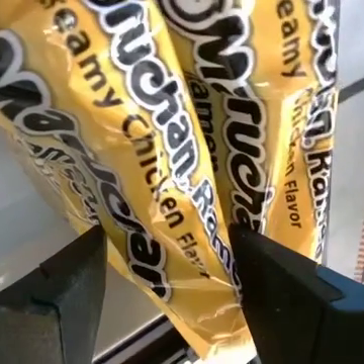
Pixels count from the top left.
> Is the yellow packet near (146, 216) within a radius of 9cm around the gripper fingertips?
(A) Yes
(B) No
A
